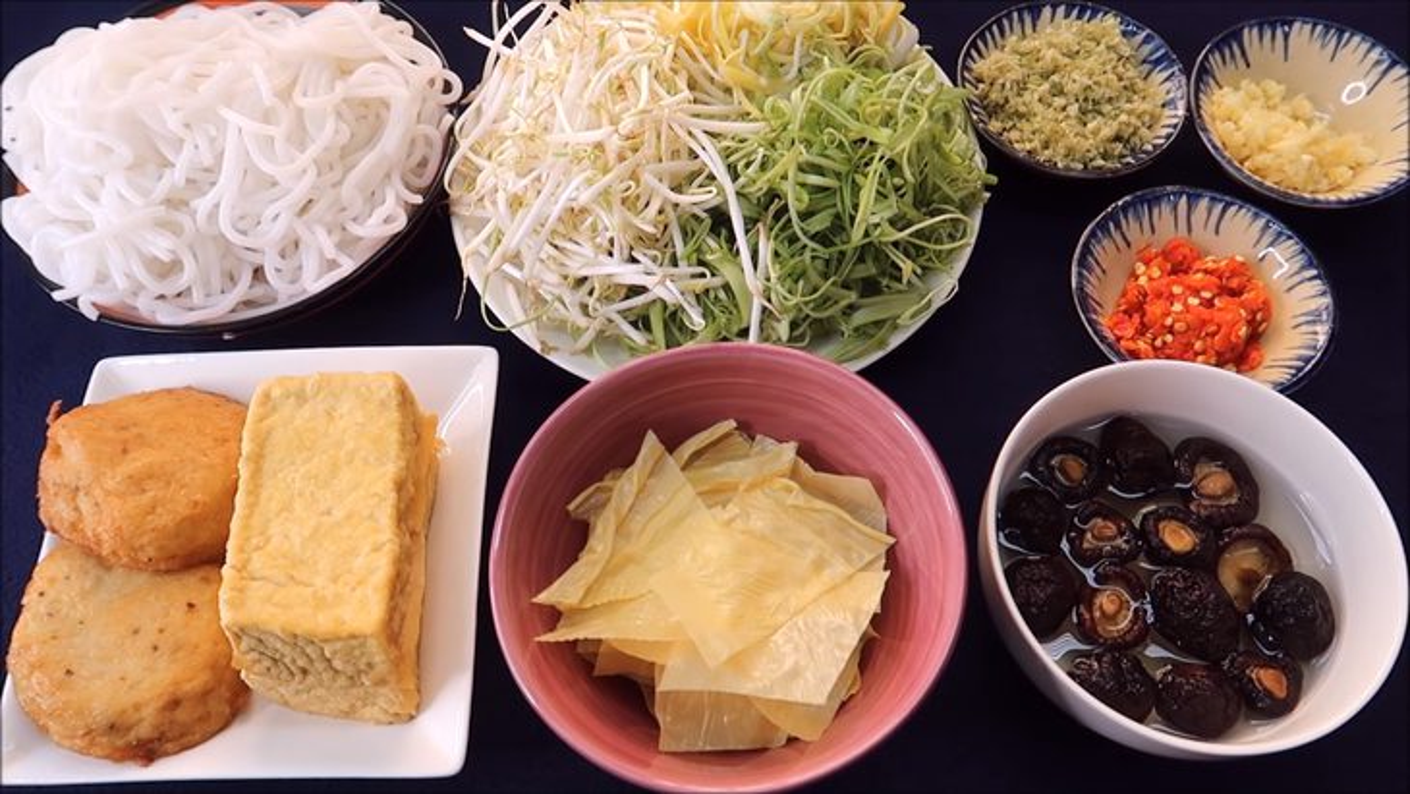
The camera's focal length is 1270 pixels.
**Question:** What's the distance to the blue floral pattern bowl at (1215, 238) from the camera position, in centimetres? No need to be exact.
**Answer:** 52

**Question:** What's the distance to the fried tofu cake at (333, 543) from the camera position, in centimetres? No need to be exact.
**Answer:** 42

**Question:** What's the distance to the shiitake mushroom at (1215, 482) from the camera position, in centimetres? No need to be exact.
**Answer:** 43

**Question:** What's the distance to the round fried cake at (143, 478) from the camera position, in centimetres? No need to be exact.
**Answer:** 44

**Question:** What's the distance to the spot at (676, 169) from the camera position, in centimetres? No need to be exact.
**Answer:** 49

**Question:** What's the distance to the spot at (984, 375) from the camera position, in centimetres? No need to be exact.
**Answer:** 52

